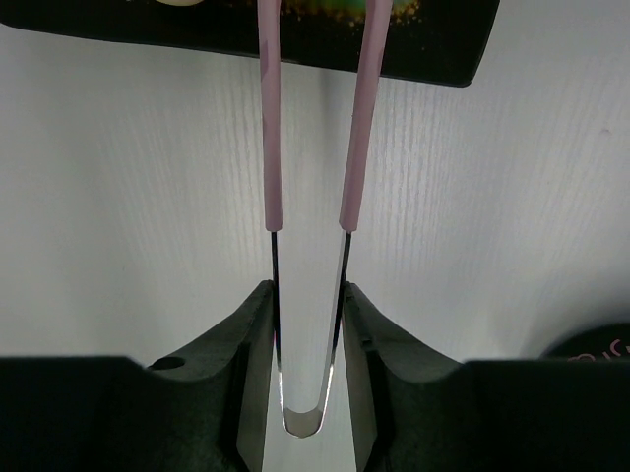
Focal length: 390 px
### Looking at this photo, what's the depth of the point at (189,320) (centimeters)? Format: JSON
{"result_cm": 27.1}

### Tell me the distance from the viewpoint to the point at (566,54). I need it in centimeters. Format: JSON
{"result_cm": 17.6}

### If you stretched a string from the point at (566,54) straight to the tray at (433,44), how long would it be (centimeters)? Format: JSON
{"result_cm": 7.1}

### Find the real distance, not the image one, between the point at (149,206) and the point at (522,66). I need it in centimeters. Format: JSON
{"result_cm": 21.2}

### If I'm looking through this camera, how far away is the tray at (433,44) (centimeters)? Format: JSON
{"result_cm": 15.7}

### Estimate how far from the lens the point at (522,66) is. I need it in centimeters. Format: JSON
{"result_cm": 18.0}

